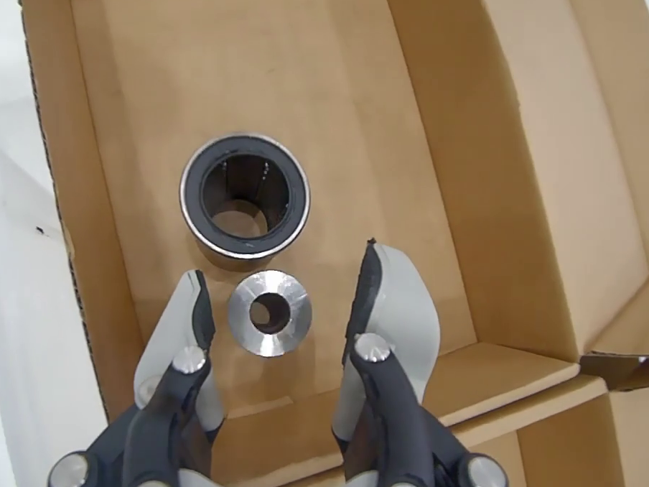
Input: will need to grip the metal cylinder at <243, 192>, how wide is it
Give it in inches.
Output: 2.0 inches
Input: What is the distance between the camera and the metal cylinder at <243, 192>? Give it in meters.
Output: 0.180 meters
